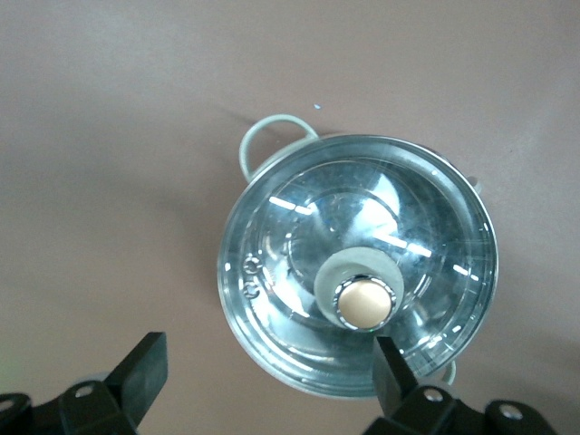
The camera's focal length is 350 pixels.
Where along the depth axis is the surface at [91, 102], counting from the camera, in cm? Roughly 41.3 centimetres.
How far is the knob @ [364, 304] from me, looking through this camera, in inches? About 9.6 inches from the camera.
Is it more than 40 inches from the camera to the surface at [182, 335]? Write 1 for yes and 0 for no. 0
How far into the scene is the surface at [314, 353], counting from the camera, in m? 0.334 metres, roughly.
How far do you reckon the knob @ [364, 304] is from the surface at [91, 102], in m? Estimated: 0.389 metres.
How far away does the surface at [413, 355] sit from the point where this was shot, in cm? It's roughly 32.1 centimetres from the lens.
